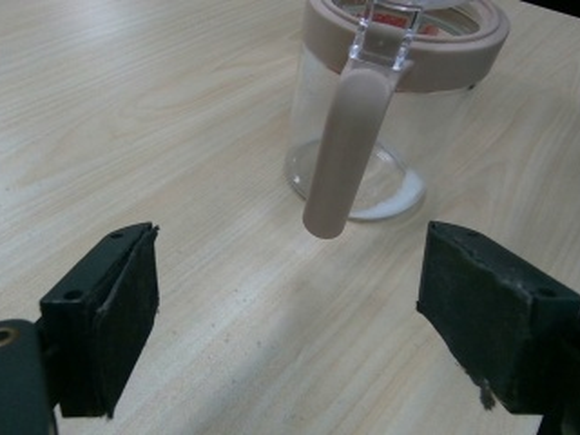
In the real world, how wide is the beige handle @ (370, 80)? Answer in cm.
About 1.7cm, judging by the image.
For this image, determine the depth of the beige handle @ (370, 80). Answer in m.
The camera is 0.123m from the beige handle @ (370, 80).
